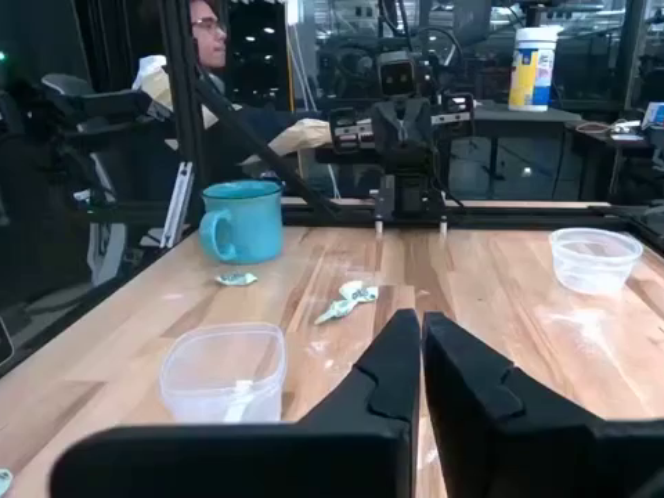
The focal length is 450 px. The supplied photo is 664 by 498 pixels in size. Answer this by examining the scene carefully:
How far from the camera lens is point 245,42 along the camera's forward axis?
296.6cm

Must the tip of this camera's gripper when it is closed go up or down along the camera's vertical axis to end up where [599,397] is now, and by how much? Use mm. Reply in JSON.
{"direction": "down", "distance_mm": 103}

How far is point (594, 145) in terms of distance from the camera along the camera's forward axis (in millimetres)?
2450

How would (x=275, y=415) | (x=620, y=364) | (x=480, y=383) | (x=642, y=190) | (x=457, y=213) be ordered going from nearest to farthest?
1. (x=480, y=383)
2. (x=275, y=415)
3. (x=620, y=364)
4. (x=457, y=213)
5. (x=642, y=190)

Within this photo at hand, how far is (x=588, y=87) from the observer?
324.0 centimetres

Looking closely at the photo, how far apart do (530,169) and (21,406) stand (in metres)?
3.656

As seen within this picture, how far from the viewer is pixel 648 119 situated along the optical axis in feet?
7.742

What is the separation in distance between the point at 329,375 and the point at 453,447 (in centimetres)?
32.8

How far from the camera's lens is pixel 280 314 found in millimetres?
503

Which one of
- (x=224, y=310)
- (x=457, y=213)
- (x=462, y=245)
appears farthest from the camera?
(x=457, y=213)

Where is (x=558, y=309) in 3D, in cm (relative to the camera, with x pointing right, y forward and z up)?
(25.5, 47.9, -6.8)

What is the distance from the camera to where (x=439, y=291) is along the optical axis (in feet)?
1.752

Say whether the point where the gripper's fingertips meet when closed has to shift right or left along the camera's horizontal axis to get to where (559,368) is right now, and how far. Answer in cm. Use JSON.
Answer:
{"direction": "right", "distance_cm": 18.2}

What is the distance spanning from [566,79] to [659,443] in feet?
12.964

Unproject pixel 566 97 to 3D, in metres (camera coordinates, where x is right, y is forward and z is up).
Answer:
(1.829, 3.307, 1.185)

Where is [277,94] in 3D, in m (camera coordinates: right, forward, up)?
(-0.356, 3.051, 1.030)

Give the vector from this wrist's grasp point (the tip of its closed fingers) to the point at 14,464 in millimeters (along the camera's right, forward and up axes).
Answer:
(-236, 219, -127)

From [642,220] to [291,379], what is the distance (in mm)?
679

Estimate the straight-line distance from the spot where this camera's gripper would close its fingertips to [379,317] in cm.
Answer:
38.3

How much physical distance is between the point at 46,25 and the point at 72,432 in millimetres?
1851

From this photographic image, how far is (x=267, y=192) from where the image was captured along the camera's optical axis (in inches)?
26.33

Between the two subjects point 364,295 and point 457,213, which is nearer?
point 364,295

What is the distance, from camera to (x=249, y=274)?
601mm

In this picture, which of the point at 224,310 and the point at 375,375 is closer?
the point at 375,375

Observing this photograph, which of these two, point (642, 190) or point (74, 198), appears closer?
point (74, 198)

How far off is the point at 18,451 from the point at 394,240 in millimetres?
512

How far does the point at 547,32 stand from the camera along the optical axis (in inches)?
43.80
